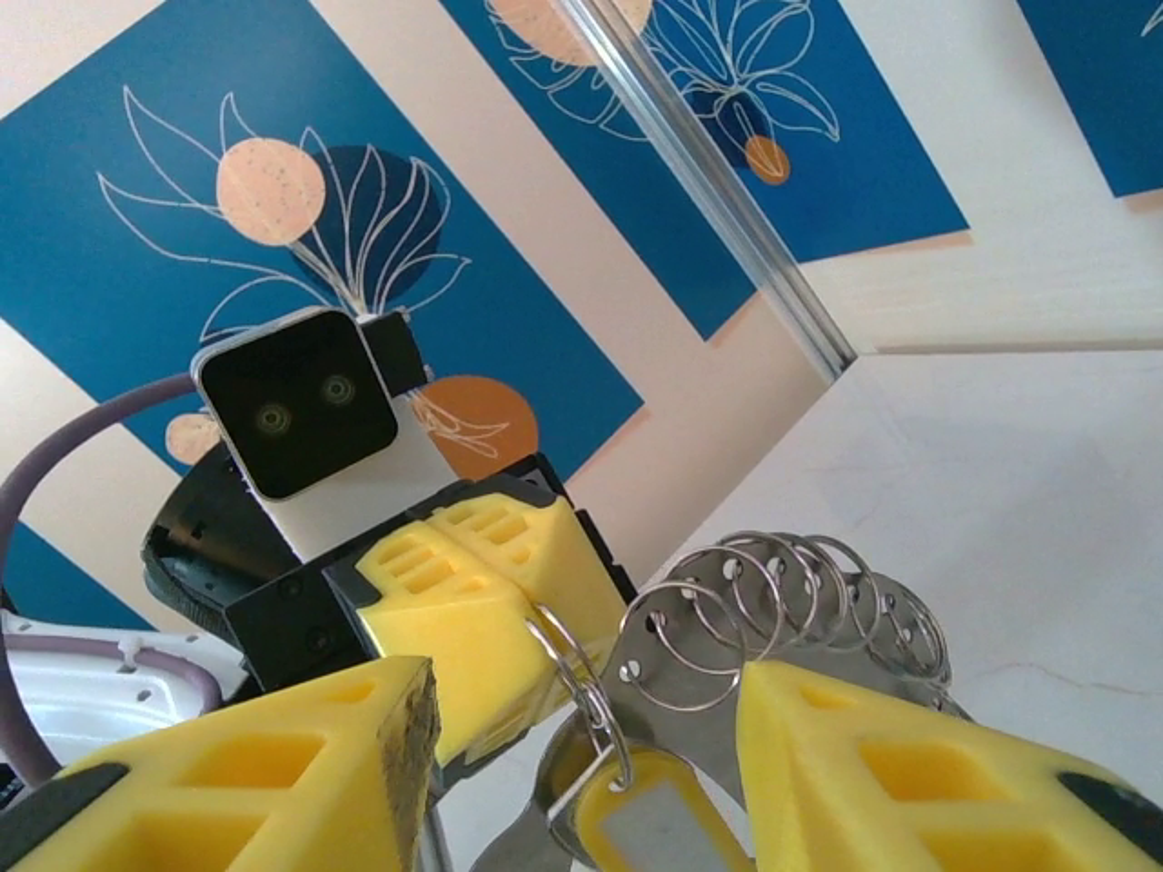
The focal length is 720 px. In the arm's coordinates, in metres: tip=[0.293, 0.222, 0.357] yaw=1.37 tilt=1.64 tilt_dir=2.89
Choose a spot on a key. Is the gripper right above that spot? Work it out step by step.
Key: at (631, 831)
Where the gripper would land: below the picture
Gap right in the picture ~ -0.021 m
Gap up in the picture ~ 0.015 m
Picture right, in the arm's axes = (cos(yaw), sin(yaw)) = (cos(1.37), sin(1.37)) = (0.199, 0.980)
Picture up, in the arm's axes = (-sin(yaw), cos(yaw)) = (-0.980, 0.199)
Move = gap right * picture right + gap up * picture up = -0.021 * (0.199, 0.980) + 0.015 * (-0.980, 0.199) = (-0.019, -0.018) m
Target = tip + move = (0.293, 0.222) + (-0.019, -0.018) = (0.274, 0.204) m
Length of the move = sqrt((-0.019)**2 + (-0.018)**2) = 0.026 m
Lined up (within 0.02 m)? 0.026 >= 0.02, so no
